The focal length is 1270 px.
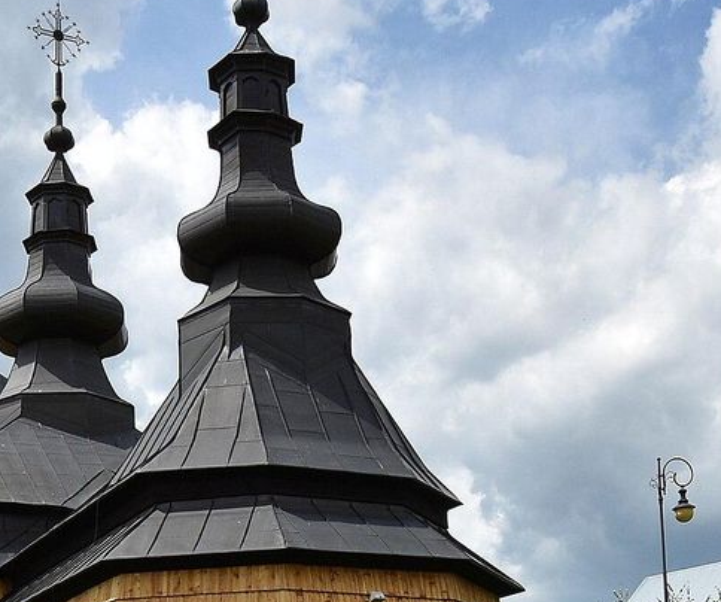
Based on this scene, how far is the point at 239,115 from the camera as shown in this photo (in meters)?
20.4

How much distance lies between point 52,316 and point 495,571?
13.3 metres

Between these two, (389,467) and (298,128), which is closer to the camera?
(389,467)

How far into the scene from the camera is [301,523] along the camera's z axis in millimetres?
14809

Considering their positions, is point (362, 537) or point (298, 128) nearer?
point (362, 537)

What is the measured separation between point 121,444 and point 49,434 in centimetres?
158

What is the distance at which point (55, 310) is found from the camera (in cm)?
2609

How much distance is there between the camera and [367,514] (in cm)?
1569

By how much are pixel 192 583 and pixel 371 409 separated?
15.2 ft

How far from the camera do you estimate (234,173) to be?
66.1ft

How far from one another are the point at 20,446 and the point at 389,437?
856 centimetres

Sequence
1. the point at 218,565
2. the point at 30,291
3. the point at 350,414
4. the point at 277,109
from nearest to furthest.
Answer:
the point at 218,565 → the point at 350,414 → the point at 277,109 → the point at 30,291

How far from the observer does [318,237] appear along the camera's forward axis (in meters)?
19.6

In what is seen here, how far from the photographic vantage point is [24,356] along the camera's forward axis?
26394 mm

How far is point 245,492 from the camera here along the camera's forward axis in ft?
50.7

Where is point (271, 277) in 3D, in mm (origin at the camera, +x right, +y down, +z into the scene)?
(-1342, -345, 19176)

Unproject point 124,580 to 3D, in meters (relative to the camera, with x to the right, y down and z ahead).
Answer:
(-2.73, 3.24, 14.35)

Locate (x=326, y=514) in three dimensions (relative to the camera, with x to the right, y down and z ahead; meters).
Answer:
(-0.40, 2.60, 15.32)

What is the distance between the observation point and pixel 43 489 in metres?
21.6

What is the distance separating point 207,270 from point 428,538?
6.54 metres

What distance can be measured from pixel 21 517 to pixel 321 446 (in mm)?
7196

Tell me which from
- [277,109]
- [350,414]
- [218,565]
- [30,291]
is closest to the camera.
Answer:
[218,565]
